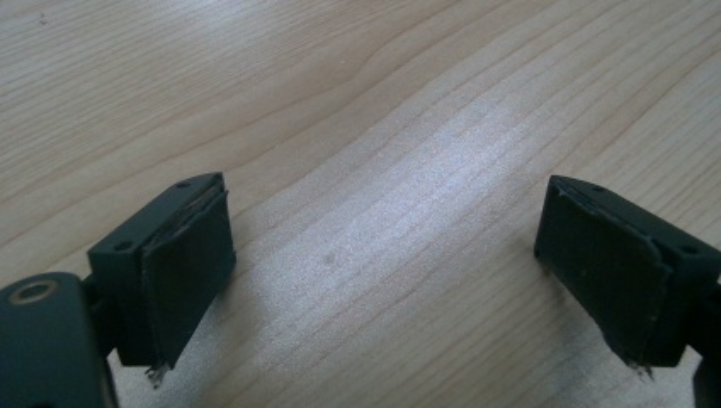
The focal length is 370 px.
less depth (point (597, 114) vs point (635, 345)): point (635, 345)
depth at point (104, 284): 6.0 cm
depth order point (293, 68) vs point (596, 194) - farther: point (293, 68)
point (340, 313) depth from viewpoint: 9.5 cm
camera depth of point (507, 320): 9.6 cm
